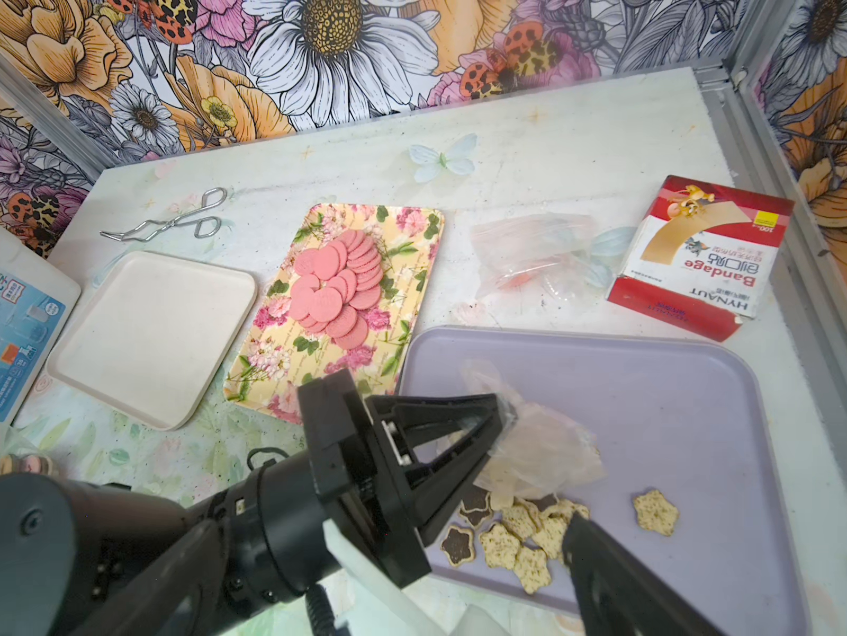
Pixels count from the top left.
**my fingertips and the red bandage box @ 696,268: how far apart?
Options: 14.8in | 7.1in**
14.8in

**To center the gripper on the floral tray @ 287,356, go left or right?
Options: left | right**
left

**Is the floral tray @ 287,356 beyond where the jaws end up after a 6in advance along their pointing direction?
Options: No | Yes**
Yes

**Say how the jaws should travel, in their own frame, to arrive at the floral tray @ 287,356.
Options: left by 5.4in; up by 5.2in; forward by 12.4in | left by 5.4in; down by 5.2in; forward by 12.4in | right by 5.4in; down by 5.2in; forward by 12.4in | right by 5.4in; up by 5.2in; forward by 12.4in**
left by 5.4in; down by 5.2in; forward by 12.4in

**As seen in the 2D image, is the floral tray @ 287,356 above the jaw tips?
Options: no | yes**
yes

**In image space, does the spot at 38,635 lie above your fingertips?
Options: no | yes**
no

